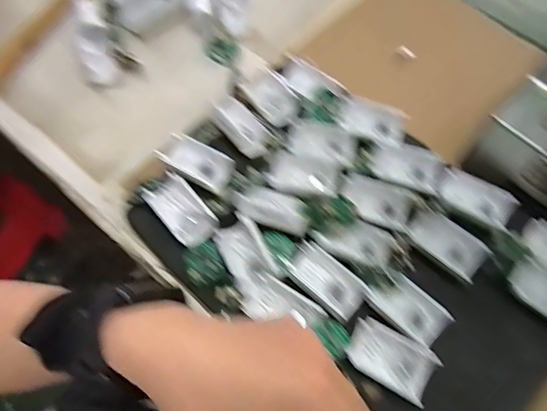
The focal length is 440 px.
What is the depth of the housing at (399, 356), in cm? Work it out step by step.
Opposite edges: (351, 338), (428, 380)
Physical span ≈ 6.5 cm
Apparent span = √((428 − 351)² + (380 − 338)²) = 88 px
Distance from the camera = focal length × physical span / apparent span = 440 × 6.5 / 88 = 32.5 cm
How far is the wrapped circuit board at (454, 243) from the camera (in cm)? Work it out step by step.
Opposite edges: (412, 219), (479, 267)
Physical span ≈ 6.8 cm
Apparent span = √((479 − 412)² + (267 − 219)²) = 82 px
Distance from the camera = focal length × physical span / apparent span = 440 × 6.8 / 82 = 36.5 cm
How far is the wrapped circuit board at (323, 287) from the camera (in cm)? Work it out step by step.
Opposite edges: (295, 254), (359, 308)
Physical span ≈ 6.7 cm
Apparent span = √((359 − 295)² + (308 − 254)²) = 84 px
Distance from the camera = focal length × physical span / apparent span = 440 × 6.7 / 84 = 35.1 cm
